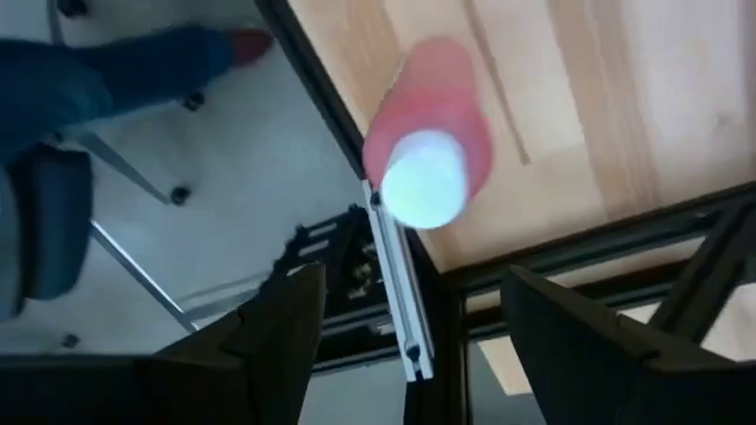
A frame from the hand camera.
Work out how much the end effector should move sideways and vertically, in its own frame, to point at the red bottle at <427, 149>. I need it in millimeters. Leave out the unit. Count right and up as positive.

[4, 33]

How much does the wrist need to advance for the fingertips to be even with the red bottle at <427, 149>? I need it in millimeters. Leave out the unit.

24

